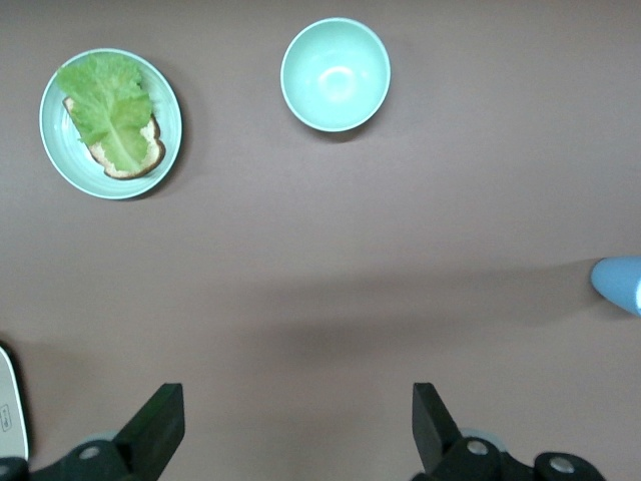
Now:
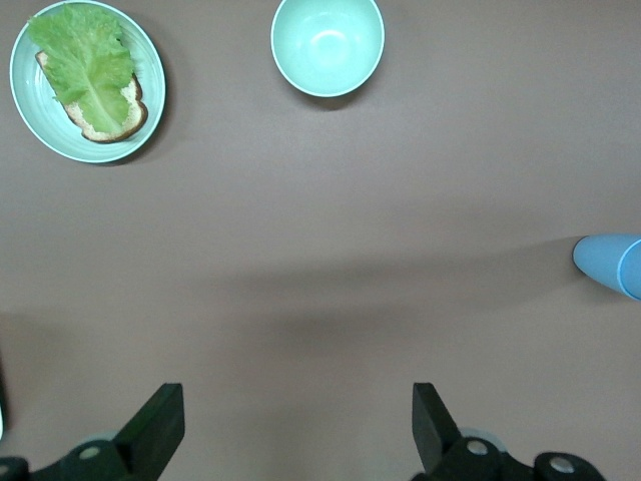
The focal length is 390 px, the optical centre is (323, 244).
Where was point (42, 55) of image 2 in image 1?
[69, 101]
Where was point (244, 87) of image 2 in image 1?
[256, 123]
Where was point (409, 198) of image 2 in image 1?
[419, 225]
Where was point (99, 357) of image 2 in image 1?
[119, 385]
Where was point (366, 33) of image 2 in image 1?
[372, 68]
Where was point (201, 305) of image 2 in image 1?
[218, 333]
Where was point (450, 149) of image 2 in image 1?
[458, 176]
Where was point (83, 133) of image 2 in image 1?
[105, 171]
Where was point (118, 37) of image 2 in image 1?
[138, 82]
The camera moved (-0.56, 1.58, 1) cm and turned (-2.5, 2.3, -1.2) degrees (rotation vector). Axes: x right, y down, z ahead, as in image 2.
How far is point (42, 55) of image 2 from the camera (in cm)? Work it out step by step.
Match in image 1: (69, 101)
Lens distortion: small
With the camera's turn undone = (69, 101) rotated by (2.5, -2.3, 1.2) degrees = (45, 71)
Shift in y = 71 − 55 = 16 px
Pixels from centre = 71 − 244 = -173 px
Depth = (focal length × move down − pixels from centre × move ahead) / shift = (390 × 1.58 − (-173) × 1) / 16 = (616.2 − (-173)) / 16 = 789.2 / 16 = 49.3 cm
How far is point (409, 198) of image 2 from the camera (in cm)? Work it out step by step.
Match in image 1: (419, 225)
Lens distortion: small
With the camera's turn undone = (419, 225) rotated by (2.5, -2.3, 1.2) degrees = (403, 210)
Shift in y = 210 − 198 = 12 px
Pixels from centre = 210 − 244 = -34 px
Depth = (focal length × move down − pixels from centre × move ahead) / shift = (390 × 1.58 − (-34) × 1) / 12 = (616.2 − (-34)) / 12 = 650.2 / 12 = 54.2 cm
